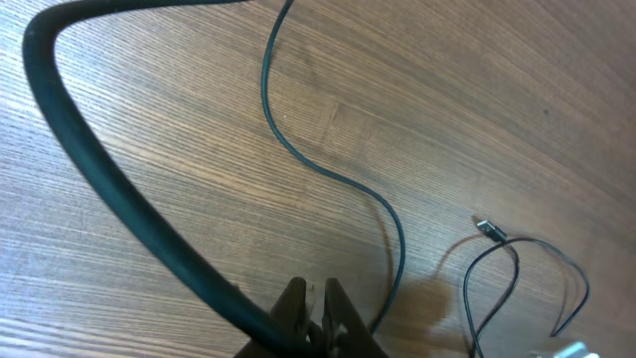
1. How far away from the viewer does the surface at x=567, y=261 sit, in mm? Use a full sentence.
From the viewpoint of this photo, the surface at x=567, y=261 is 383 millimeters away.
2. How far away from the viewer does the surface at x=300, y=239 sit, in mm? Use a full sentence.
From the viewpoint of this photo, the surface at x=300, y=239 is 267 millimeters away.
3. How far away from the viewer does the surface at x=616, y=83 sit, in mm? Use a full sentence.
From the viewpoint of this photo, the surface at x=616, y=83 is 382 millimeters away.
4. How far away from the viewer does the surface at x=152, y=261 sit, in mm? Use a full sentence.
From the viewpoint of this photo, the surface at x=152, y=261 is 230 millimeters away.
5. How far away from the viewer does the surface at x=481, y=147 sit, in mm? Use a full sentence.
From the viewpoint of this photo, the surface at x=481, y=147 is 322 millimeters away.
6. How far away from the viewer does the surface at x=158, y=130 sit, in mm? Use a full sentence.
From the viewpoint of this photo, the surface at x=158, y=130 is 225 millimeters away.
